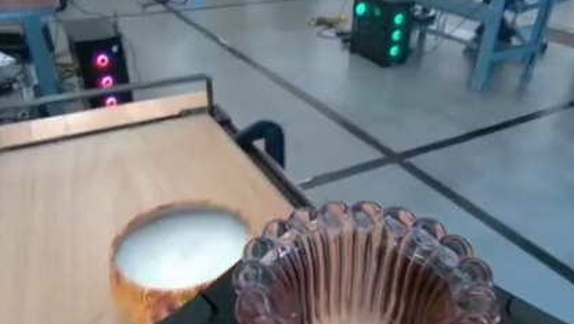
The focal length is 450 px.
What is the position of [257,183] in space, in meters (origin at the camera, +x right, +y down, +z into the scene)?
(-0.018, 0.014, 0.291)

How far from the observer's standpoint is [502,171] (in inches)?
83.61

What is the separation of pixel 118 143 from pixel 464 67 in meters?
3.46

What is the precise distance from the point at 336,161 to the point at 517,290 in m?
1.02

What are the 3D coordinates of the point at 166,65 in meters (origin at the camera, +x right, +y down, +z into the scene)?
(-0.888, -0.709, 3.393)

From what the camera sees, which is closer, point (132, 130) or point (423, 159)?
point (132, 130)

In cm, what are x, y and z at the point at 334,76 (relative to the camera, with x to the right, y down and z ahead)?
(33.9, -60.4, 322.1)

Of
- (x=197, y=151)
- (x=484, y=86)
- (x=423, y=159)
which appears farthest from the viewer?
(x=484, y=86)

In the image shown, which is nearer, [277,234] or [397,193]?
[277,234]

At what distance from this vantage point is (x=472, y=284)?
7.5 centimetres

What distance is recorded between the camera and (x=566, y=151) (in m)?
2.28

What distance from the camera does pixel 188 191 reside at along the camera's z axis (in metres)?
0.28

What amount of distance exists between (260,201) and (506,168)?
216.9 centimetres

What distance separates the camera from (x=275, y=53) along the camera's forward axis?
3.67 m

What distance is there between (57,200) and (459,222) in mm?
1758

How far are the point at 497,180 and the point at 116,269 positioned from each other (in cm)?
215.1

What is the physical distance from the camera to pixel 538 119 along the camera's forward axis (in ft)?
8.54

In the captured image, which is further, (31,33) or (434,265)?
(31,33)

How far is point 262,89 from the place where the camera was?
9.904ft

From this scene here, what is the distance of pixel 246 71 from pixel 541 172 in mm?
2050

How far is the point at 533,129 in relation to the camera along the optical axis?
2.50m

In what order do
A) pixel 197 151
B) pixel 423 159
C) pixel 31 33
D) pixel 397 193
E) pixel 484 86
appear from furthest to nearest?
pixel 484 86, pixel 423 159, pixel 397 193, pixel 31 33, pixel 197 151

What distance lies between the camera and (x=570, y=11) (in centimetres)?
438.7
